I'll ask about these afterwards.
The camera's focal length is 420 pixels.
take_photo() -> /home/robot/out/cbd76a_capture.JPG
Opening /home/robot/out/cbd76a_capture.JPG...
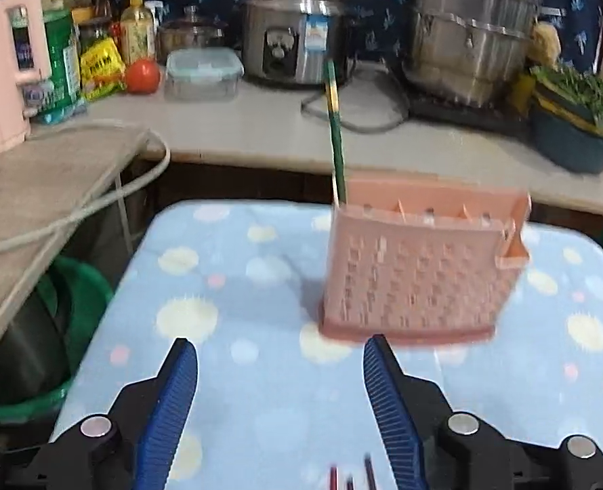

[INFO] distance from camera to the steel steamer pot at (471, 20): 64.4 cm.
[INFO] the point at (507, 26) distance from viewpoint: 64.2 cm.
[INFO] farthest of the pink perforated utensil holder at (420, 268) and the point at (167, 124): The point at (167, 124).
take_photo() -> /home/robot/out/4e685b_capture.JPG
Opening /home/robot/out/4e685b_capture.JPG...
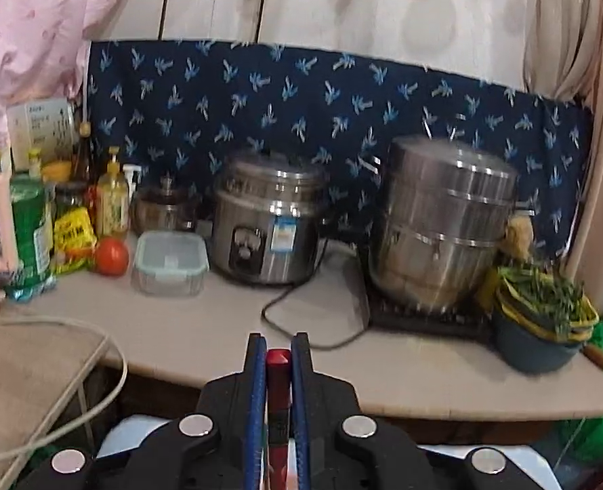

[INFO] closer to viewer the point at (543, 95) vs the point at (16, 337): The point at (16, 337).
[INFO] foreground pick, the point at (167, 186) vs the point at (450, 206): The point at (450, 206).
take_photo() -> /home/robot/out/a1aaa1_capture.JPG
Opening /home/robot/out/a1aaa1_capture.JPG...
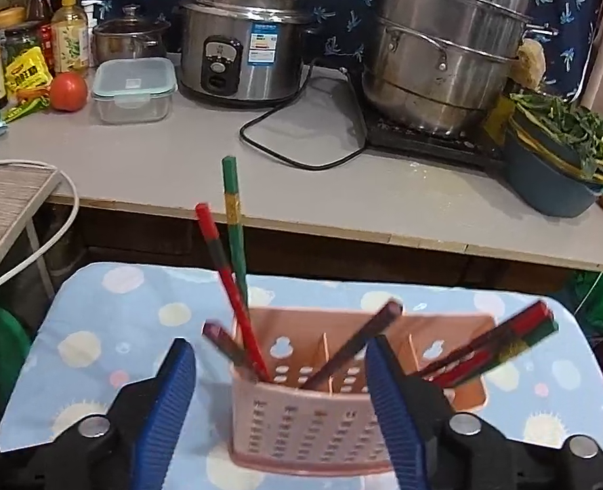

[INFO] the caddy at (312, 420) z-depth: 25.1 cm.
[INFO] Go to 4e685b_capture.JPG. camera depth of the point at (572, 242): 100.2 cm.
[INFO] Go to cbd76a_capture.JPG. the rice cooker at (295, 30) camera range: 75.3 cm.
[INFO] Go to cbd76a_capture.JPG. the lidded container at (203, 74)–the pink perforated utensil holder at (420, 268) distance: 58.8 cm.
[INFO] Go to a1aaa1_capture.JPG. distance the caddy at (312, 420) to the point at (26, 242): 49.3 cm.
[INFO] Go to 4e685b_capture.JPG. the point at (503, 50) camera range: 105.2 cm.
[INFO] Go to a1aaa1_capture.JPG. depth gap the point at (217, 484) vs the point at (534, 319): 10.4 cm.
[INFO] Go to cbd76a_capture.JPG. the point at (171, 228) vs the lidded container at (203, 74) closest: The point at (171, 228).
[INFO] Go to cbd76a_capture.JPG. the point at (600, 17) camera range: 80.7 cm.
